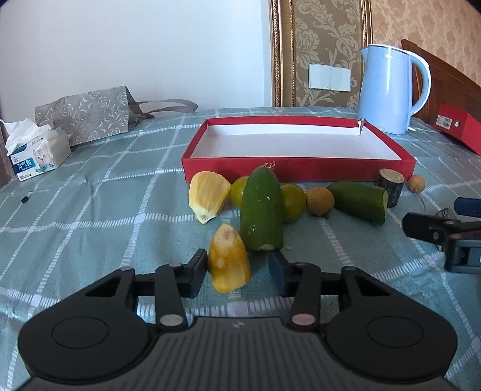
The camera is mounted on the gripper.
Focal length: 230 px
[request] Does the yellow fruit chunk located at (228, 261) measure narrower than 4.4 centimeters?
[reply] Yes.
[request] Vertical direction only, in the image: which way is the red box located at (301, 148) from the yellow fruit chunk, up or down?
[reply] Up.
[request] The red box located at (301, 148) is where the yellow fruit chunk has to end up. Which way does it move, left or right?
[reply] Right.
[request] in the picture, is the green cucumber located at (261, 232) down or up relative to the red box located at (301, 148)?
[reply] Down.
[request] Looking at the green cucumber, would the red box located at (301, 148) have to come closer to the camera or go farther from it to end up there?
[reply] Closer.
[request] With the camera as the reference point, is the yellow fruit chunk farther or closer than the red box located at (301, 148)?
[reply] Closer.
